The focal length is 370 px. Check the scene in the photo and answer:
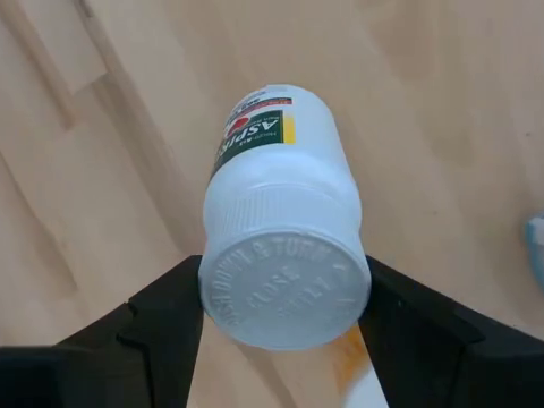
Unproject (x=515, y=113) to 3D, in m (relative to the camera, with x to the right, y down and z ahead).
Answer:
(0.115, -0.043, 0.182)

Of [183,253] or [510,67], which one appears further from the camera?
[183,253]

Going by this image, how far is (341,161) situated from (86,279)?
326mm

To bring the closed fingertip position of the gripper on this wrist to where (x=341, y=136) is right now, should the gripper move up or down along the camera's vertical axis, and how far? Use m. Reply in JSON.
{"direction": "up", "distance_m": 0.053}

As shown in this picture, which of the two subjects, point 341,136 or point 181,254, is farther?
point 181,254

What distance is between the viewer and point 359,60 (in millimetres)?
182

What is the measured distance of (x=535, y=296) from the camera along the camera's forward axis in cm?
19.1

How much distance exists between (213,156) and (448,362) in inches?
5.79

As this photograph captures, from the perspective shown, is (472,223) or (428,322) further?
(472,223)

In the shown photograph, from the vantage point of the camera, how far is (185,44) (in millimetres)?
183

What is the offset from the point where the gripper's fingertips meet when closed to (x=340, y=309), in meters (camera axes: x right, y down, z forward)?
(0.014, 0.007, -0.018)

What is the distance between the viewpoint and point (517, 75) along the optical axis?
18.1 cm

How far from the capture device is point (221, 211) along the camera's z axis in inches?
3.84

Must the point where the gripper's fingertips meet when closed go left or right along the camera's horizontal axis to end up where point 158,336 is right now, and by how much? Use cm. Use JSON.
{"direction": "left", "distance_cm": 2.3}

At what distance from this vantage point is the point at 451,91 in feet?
0.598

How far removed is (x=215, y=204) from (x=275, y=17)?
0.400 ft

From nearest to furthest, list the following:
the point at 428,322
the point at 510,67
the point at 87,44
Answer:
the point at 428,322
the point at 510,67
the point at 87,44

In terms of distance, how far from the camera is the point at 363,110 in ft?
0.605

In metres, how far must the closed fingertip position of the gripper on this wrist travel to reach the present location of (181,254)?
0.255

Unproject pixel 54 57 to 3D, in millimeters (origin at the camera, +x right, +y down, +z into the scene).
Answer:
(-204, -138, 331)

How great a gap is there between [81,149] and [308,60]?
0.836 ft

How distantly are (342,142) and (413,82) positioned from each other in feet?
0.143

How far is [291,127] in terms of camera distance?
0.387ft

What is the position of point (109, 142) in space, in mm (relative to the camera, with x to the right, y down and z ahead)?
(-154, -58, 338)

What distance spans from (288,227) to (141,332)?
0.038 meters

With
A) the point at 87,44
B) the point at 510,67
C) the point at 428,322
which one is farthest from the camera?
the point at 87,44

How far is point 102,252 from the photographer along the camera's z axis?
349 mm
